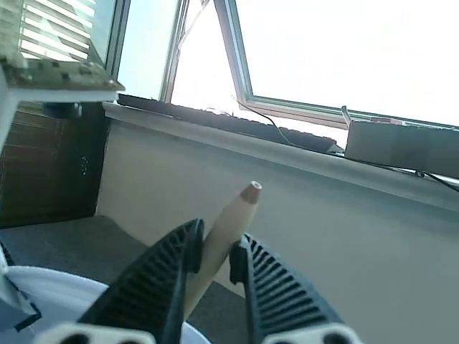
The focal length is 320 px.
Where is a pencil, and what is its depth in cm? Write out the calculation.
Location: (229, 218)
Edge pixels: (204, 239), (228, 255)
Apparent size = √((228 − 204)² + (255 − 239)²) = 29 px
Real size ≈ 1.1 cm
Depth = focal length × real size / apparent size = 320 × 1.1 / 29 = 12.1 cm
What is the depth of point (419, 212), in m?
0.409
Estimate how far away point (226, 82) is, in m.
1.057
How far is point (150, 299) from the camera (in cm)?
8.7
